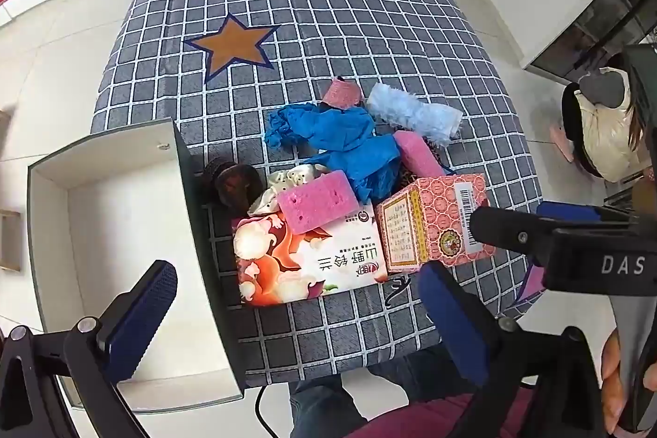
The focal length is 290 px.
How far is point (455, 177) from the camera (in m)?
0.23
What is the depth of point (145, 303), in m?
0.08
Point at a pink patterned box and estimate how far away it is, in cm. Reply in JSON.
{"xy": [423, 221], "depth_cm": 21.8}
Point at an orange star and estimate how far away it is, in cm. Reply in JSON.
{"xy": [234, 42], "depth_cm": 43.3}
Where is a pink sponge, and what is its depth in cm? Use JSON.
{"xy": [327, 198], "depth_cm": 28.1}
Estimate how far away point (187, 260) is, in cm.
32.4
